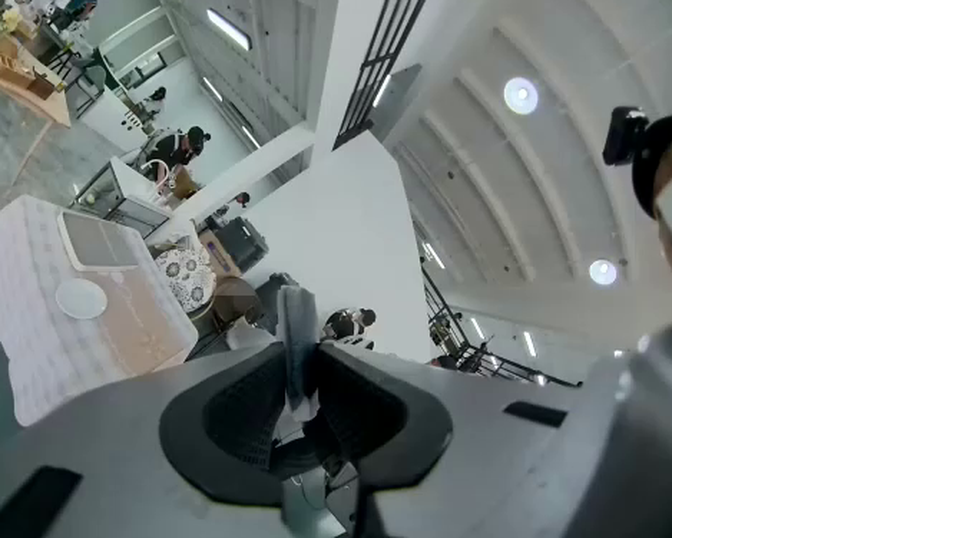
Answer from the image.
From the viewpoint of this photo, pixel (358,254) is 3.30 m away.
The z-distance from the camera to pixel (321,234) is 3.16 m.
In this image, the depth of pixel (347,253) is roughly 3.26 m.
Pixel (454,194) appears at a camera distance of 5.98 m.
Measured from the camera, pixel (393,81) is 4.13 m away.
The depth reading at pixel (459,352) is 5.69 m.
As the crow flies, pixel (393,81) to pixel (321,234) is 4.42 m.
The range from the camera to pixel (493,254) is 6.16 m.
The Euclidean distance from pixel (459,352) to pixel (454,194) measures 4.43 m.
